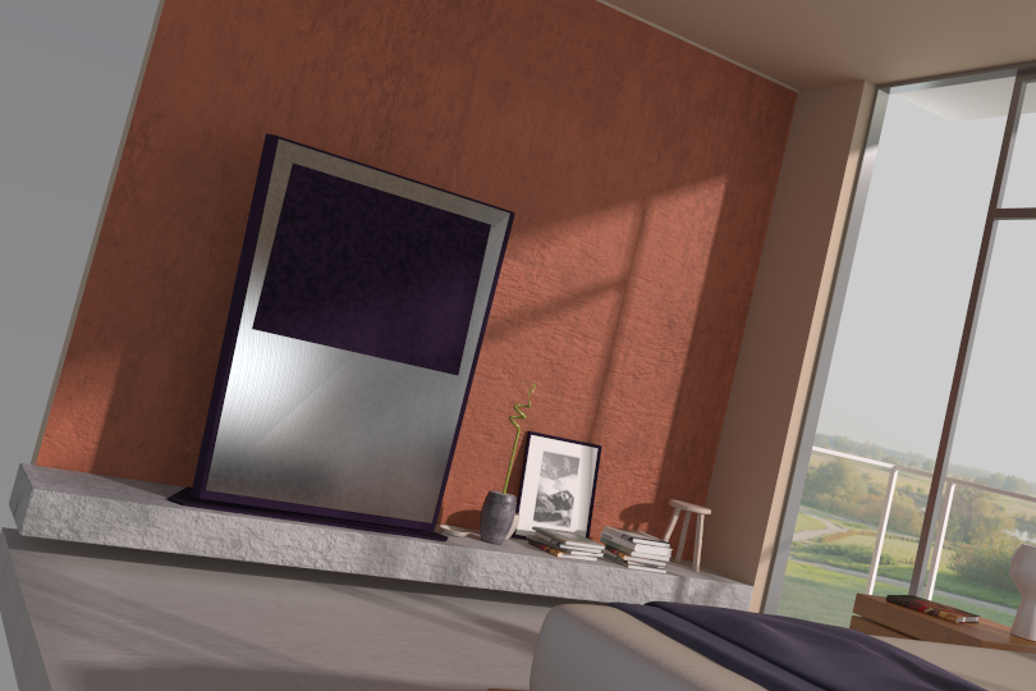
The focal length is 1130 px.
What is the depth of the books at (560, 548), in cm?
575.9
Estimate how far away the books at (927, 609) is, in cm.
440.2
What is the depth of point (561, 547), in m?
5.77
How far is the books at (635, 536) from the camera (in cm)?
597.6
